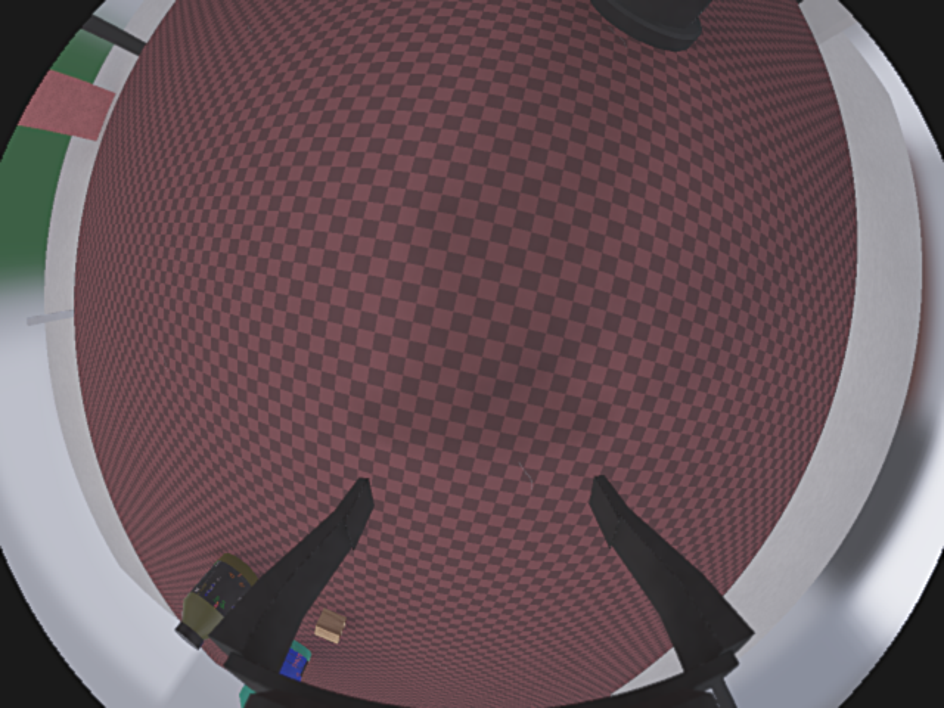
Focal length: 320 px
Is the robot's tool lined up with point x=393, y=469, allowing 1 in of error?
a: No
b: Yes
a: No
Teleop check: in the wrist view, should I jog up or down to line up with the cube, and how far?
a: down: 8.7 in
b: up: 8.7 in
a: down: 8.7 in
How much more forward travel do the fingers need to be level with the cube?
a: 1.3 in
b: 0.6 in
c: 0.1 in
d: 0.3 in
a: 1.3 in
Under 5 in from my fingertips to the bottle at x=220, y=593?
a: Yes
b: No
b: No
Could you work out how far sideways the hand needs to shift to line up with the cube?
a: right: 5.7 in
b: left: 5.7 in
b: left: 5.7 in
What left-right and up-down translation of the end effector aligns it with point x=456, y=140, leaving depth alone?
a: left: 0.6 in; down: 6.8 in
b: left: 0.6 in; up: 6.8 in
b: left: 0.6 in; up: 6.8 in
